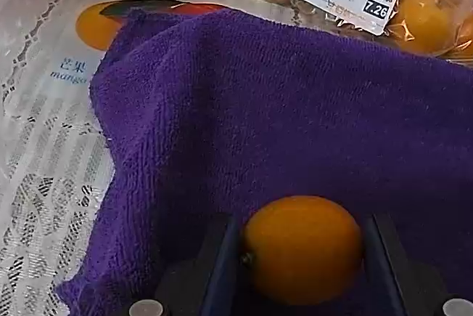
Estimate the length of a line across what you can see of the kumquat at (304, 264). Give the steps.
Actual span ≈ 3.0 cm
Edges: (298, 196), (309, 305)
Span in pixels = √((309 − 298)² + (305 − 196)²) = 110 px
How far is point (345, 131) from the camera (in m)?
0.17
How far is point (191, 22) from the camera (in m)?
0.15
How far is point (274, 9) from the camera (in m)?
0.23
